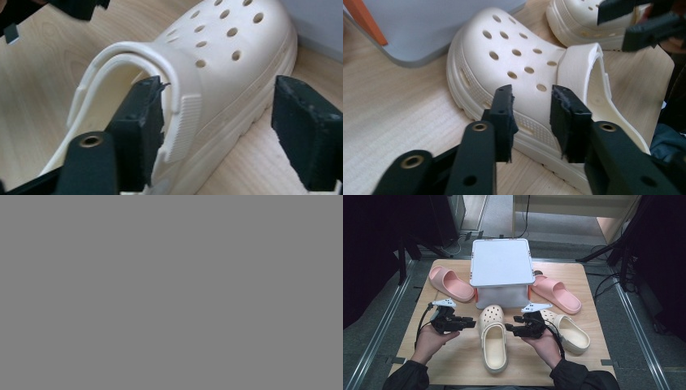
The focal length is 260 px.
Of the two, the spot at pixel (308, 2) and the clog seen at (207, 65), the farther is the spot at pixel (308, 2).
In this image, the depth of the spot at pixel (62, 11) is roughly 181 millimetres.
The camera is separated from the spot at pixel (206, 31) by 181 millimetres.
